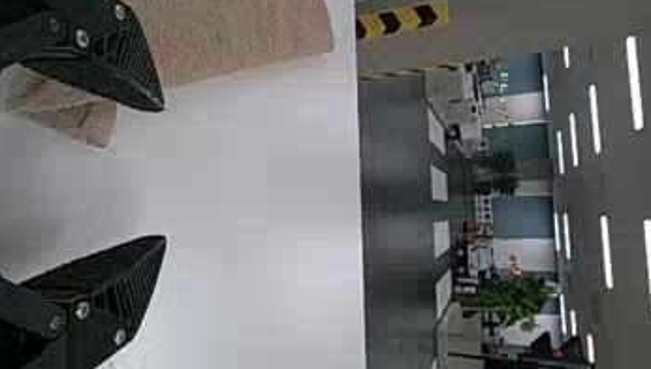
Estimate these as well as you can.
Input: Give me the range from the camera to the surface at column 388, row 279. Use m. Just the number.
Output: 3.87
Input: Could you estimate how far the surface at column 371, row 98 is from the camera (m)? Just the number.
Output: 3.65
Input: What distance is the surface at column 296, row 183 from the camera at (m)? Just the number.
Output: 0.40
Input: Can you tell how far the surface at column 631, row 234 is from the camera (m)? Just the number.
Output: 5.95
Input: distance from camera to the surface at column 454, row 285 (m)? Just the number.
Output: 8.58
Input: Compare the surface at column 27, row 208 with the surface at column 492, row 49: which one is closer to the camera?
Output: surface at column 27, row 208
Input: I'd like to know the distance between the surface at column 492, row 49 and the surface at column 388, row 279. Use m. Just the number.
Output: 2.23
